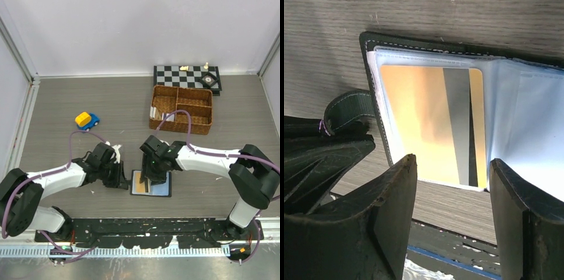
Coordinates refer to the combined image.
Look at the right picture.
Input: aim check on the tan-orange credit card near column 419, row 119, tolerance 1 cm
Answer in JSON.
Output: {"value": false}
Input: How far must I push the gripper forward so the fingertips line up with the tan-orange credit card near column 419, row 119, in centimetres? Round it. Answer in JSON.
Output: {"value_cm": 2}
